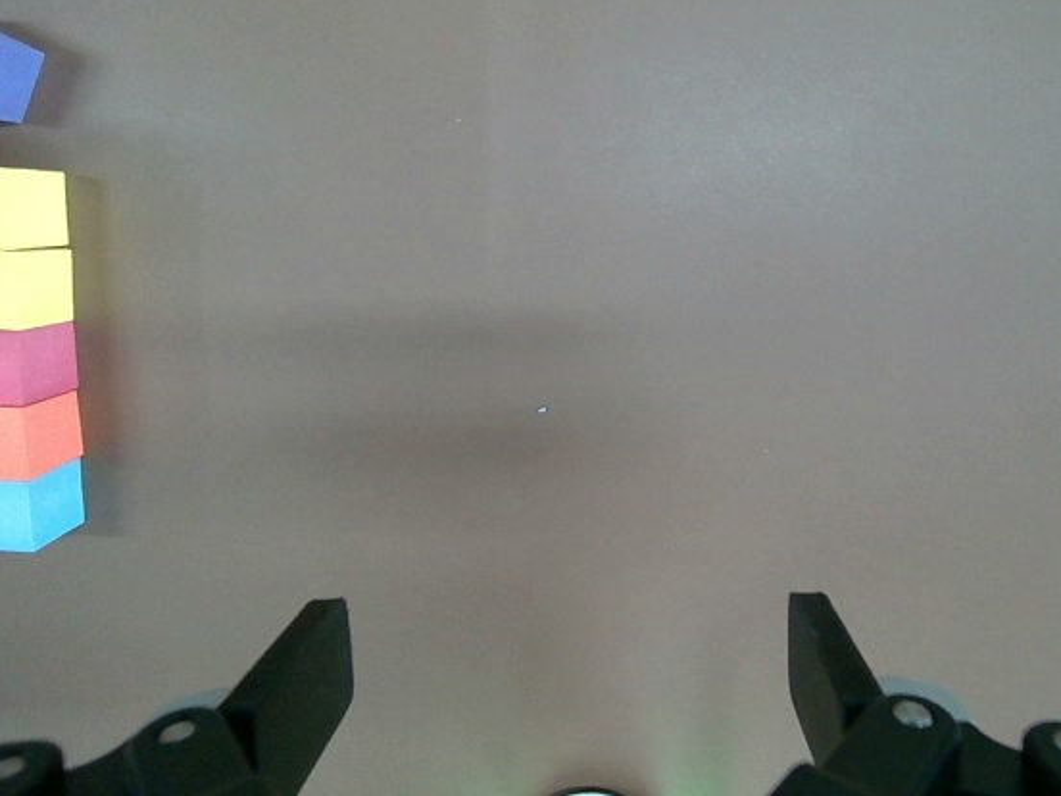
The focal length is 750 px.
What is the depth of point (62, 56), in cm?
58.9
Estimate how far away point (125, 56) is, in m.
0.589
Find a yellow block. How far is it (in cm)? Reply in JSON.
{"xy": [31, 195], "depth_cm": 57.2}
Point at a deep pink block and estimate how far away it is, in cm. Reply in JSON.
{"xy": [35, 354], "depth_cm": 58.4}
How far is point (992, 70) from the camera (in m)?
0.588
